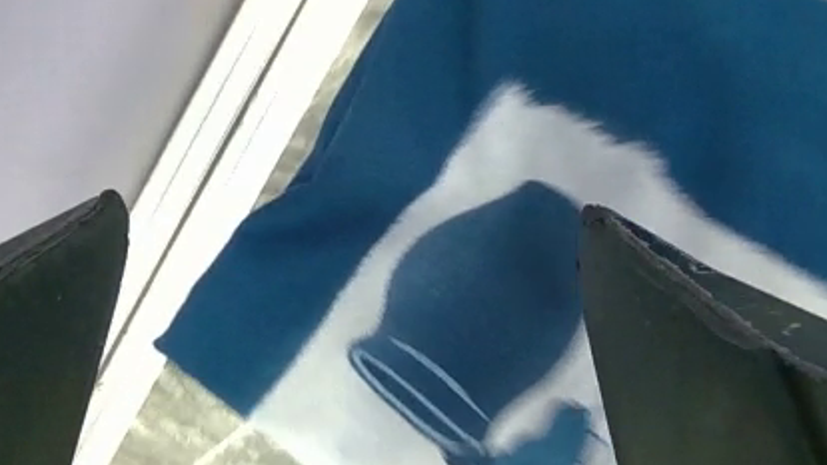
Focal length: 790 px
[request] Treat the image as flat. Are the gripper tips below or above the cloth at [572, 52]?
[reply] below
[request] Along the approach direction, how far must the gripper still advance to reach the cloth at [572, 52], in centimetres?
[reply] approximately 8.1 centimeters
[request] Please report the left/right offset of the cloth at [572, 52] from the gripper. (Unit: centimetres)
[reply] right by 6.1 centimeters
